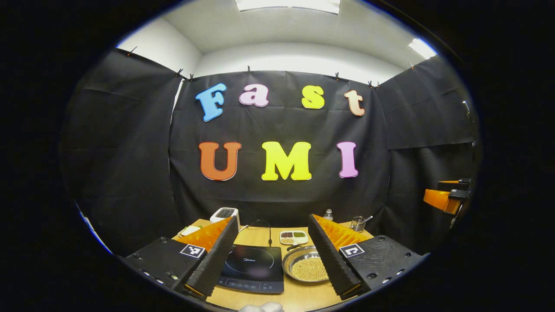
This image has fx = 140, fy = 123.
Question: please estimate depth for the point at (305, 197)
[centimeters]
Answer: approximately 89.7 cm

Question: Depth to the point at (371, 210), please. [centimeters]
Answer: approximately 88.5 cm

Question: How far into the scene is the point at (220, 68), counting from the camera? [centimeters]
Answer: approximately 97.3 cm

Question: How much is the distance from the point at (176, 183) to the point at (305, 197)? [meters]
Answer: approximately 0.949 m

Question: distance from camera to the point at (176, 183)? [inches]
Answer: approximately 32.7 in

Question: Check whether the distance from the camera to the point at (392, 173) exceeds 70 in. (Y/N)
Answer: N

